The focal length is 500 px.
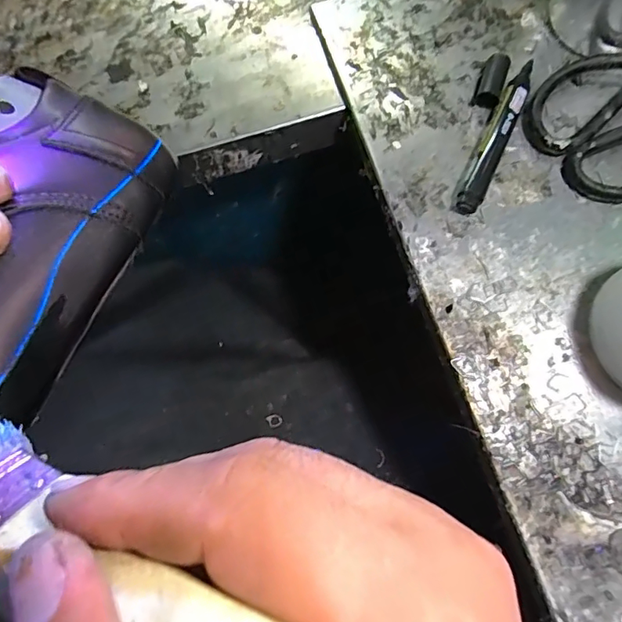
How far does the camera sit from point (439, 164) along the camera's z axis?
0.35 m

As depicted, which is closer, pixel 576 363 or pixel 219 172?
pixel 576 363

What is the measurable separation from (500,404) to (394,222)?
0.14 meters

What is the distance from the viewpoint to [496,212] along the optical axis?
336 mm

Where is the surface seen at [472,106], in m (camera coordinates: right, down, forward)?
(0.116, -0.146, 0.359)

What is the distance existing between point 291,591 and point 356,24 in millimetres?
405

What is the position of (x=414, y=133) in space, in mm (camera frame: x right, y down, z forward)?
(73, -126, 357)

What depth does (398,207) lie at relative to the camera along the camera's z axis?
0.34 metres

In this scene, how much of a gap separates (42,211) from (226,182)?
356 millimetres

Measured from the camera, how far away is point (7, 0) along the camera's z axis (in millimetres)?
417

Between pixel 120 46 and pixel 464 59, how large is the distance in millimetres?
267

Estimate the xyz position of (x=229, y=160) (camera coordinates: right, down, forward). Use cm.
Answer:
(-6.3, -11.6, 38.7)

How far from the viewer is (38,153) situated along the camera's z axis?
201 mm

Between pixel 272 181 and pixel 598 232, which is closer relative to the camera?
pixel 598 232

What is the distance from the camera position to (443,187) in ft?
1.12

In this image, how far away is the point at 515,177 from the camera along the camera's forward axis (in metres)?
0.34

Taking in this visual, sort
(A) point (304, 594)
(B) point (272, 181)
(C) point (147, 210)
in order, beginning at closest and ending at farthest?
1. (A) point (304, 594)
2. (C) point (147, 210)
3. (B) point (272, 181)

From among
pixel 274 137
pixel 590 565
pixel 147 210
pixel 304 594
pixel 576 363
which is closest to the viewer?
pixel 304 594

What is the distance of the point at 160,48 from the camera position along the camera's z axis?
395 millimetres

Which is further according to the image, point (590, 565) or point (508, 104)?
point (508, 104)

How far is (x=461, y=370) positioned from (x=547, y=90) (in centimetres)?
20.9

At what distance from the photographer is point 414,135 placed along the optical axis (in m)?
0.36

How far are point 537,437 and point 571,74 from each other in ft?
0.84
